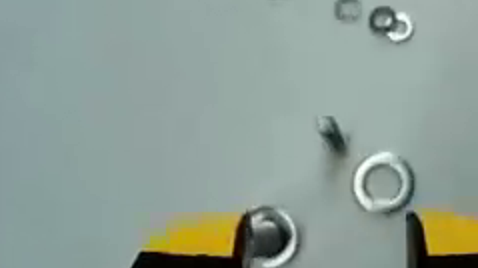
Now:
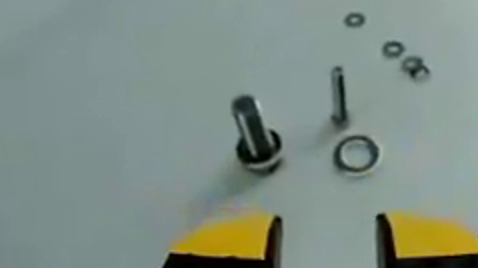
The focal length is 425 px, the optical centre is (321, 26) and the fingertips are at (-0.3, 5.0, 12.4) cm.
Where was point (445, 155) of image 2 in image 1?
[477, 130]
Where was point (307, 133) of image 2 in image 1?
[305, 179]
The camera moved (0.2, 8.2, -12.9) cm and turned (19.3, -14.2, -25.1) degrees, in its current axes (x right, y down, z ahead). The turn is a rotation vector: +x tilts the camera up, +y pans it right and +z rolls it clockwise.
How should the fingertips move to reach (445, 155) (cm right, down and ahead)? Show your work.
In image 1: (477, 130)
Lens distortion: noticeable, but triangulation still works here
Without the rotation = (477, 130) rotated by (-19.3, 14.2, 25.1) degrees = (535, 437)
Parallax in y = 437 - 155 = 282 px
Pixels from centre = 437 - 26 = 411 px
Depth = (focal length * move down - pixels from centre * move ahead) / parallax = (425 * 8.2 - 411 * (-12.9)) / 282 = (3485 - (-5301.9)) / 282 = 8786.9 / 282 = 31.2 cm
Right of the camera: about 9.6 cm
Down from the camera: about 10.0 cm
From the fingertips = (right, down, depth) - fingertips = (9.6, 10.0, 31.2) - (-0.3, 5.0, 12.4) = (9.9, 5.0, 18.8) cm
Between the fingers? no
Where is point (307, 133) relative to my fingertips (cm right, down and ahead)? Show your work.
In image 1: (305, 179)
Lens distortion: small
Without the rotation = (305, 179) rotated by (-19.3, 14.2, 25.1) degrees = (303, 364)
Parallax in y = 364 - 133 = 231 px
Pixels from centre = 364 - 26 = 338 px
Depth = (focal length * move down - pixels from centre * move ahead) / parallax = (425 * 8.2 - 338 * (-12.9)) / 231 = (3485 - (-4360.2)) / 231 = 7845.2 / 231 = 34.0 cm
Right of the camera: about -1.2 cm
Down from the camera: about 8.7 cm
From the fingertips = (right, down, depth) - fingertips = (-1.2, 8.7, 34.0) - (-0.3, 5.0, 12.4) = (-0.9, 3.7, 21.6) cm
Between the fingers? no
